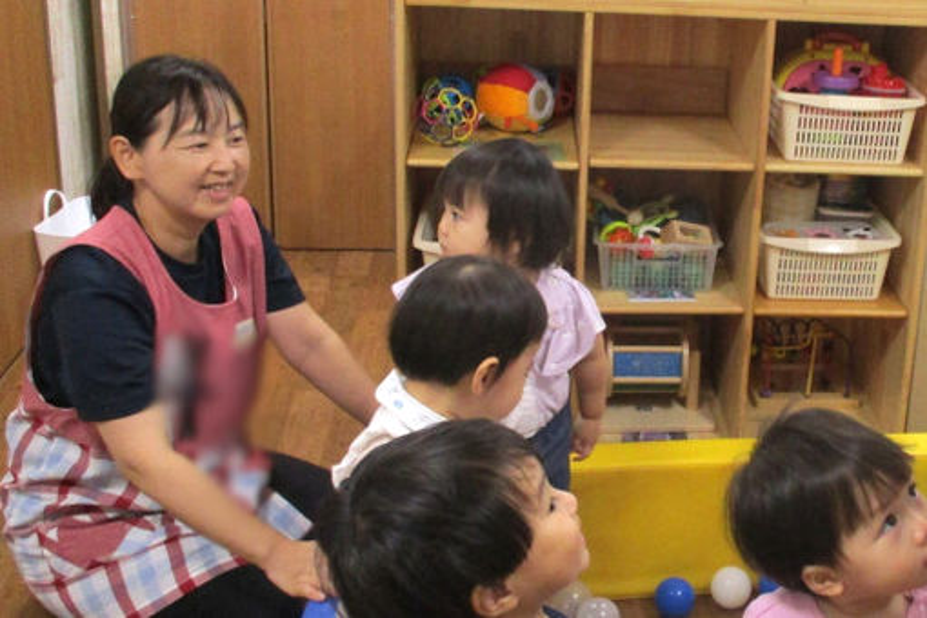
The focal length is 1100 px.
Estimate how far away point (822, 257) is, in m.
2.322
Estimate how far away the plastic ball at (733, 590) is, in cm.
188.0
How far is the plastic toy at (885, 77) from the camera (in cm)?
223.8
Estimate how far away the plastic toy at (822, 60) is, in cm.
226.4
